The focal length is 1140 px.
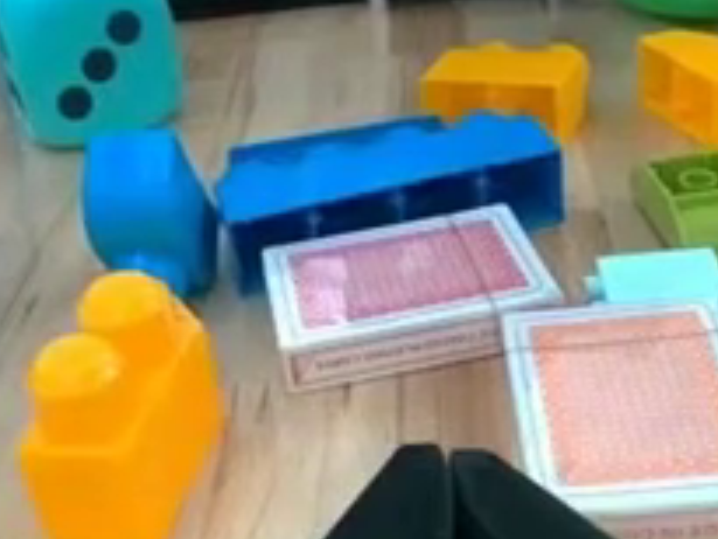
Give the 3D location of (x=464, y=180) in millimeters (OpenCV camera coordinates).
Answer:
(39, -33, 420)

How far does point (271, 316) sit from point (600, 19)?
313 millimetres

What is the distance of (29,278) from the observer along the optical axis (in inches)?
17.87

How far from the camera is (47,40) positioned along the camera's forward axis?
0.534 metres

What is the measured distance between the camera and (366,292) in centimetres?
37.7

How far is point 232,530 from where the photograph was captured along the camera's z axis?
31.2cm

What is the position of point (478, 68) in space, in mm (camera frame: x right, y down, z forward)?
(53, -89, 506)

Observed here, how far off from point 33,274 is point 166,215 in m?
0.097

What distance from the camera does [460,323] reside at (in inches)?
14.19

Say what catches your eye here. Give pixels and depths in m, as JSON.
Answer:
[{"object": "cards", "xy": [642, 404], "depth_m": 0.308}]

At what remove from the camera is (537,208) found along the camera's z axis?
17.09 inches

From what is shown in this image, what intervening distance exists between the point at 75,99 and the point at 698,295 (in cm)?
32.6

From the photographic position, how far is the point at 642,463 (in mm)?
288

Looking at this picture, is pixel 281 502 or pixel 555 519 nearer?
pixel 555 519

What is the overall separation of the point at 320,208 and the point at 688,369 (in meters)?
0.150

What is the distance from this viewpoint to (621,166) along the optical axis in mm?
473
